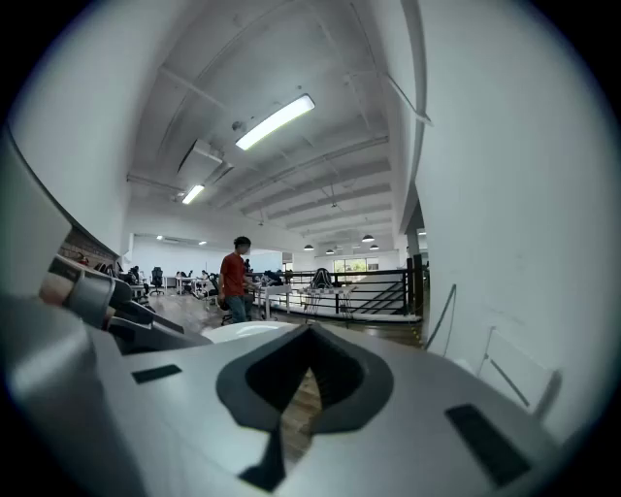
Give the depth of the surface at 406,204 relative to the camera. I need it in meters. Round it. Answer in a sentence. The estimated depth of the surface at 406,204 from the camera is 2.3 m.
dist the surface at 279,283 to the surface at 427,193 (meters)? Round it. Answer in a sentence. Measured point to point, the surface at 279,283 and the surface at 427,193 are 3.3 m apart.
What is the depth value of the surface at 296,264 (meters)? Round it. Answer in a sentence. From where the picture was taken, the surface at 296,264 is about 5.1 m away.
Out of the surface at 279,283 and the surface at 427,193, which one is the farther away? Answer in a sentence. Of the surface at 279,283 and the surface at 427,193, the camera is farther from the surface at 279,283.
